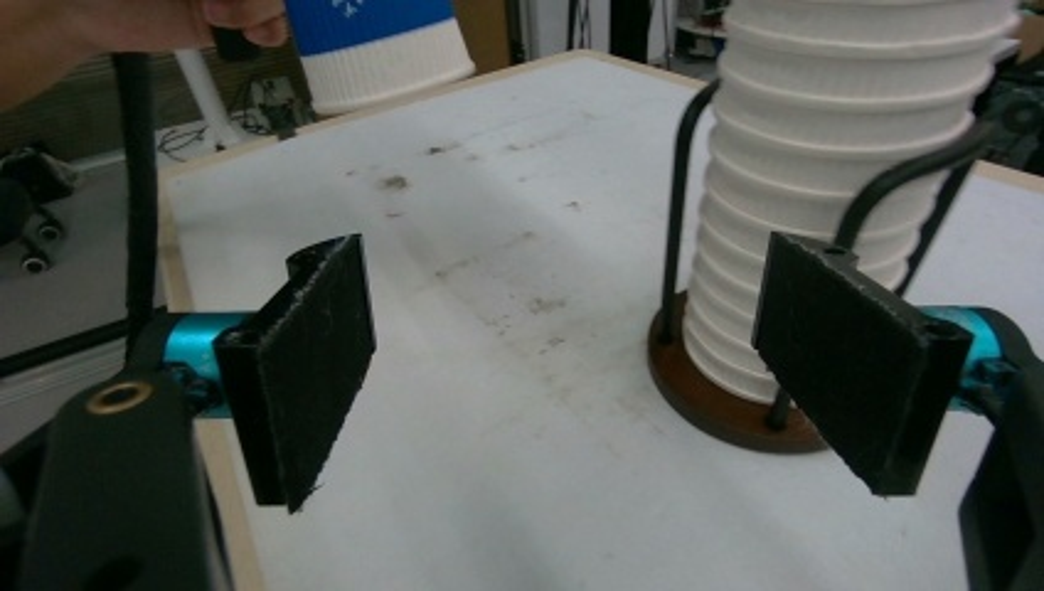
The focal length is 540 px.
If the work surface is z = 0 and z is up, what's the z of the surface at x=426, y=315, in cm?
0.0 centimeters
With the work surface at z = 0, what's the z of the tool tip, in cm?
12.4 centimeters
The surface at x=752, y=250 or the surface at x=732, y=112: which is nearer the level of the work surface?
the surface at x=752, y=250
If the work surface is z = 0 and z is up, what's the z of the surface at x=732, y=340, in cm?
4.1 centimeters
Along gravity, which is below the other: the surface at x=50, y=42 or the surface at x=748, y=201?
the surface at x=748, y=201
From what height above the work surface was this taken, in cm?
20.0 centimeters
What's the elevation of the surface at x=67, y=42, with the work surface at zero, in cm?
14.7 centimeters
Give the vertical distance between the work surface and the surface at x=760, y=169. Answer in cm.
11.6 centimeters
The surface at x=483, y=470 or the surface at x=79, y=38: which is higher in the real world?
the surface at x=79, y=38
